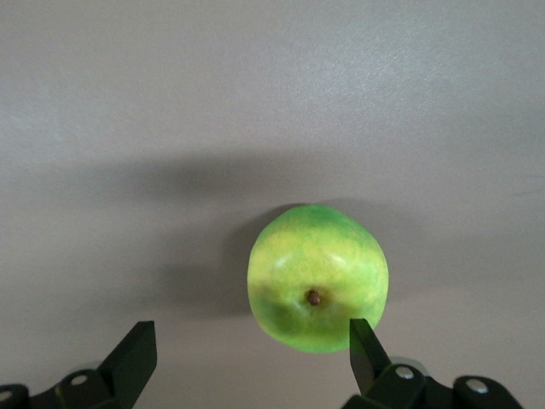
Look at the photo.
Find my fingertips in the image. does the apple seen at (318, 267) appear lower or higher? higher
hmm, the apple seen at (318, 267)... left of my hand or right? right
